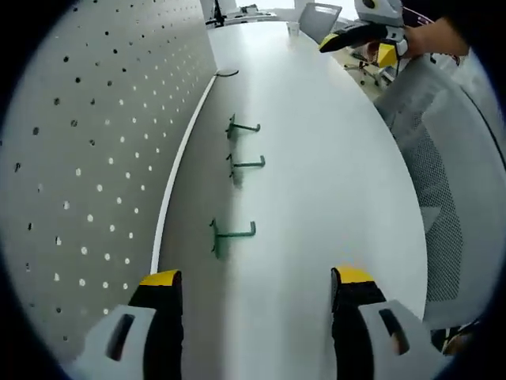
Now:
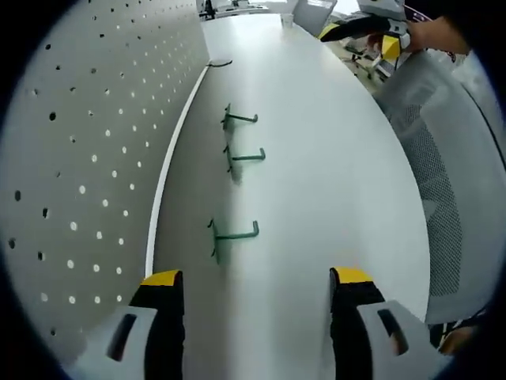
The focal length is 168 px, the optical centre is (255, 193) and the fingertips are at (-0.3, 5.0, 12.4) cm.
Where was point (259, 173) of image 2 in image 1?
[260, 178]
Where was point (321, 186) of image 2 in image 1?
[317, 191]
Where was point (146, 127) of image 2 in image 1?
[157, 135]
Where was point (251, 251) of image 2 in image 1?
[248, 249]
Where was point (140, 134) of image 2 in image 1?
[151, 141]
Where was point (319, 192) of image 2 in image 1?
[315, 196]
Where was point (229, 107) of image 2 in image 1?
[234, 117]
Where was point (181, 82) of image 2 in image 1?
[189, 93]
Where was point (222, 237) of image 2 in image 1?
[222, 236]
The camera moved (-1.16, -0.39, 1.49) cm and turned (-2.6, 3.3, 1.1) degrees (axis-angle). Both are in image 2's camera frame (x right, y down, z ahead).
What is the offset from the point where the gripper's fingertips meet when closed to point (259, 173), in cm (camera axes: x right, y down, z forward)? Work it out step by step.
Same point in image 1: (260, 178)
Lens distortion: small
With the camera's turn undone = (260, 178) rotated by (2.6, -3.3, -1.1) degrees = (250, 170)
Disparity in x = 250 - 259 = -9 px, too small to triangulate
Depth ≈ 17.9 cm
Right of the camera = (x - centre x) × depth / focal length = (259 - 255) × 17.9 / 168 = 0.4 cm
Down from the camera = (y - centre y) × depth / focal length = (173 - 193) × 17.9 / 168 = -2.1 cm
From the fingertips = (right, down, depth) - fingertips = (0.4, -2.1, 17.9) - (-0.3, 5.0, 12.4) = (0.7, -7.1, 5.5) cm
Would closing now pinch that exact spot? no
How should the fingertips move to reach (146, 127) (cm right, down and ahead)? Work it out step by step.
Same point in image 1: (157, 135)
Lens distortion: too large to triangulate
Depth ≈ 14.1 cm
Right of the camera ≈ -11.6 cm
Down from the camera ≈ -7.1 cm
From the fingertips = (right, down, depth) - fingertips = (-11.6, -7.1, 14.1) - (-0.3, 5.0, 12.4) = (-11.3, -12.1, 1.7) cm
Would closing now pinch that exact spot? no
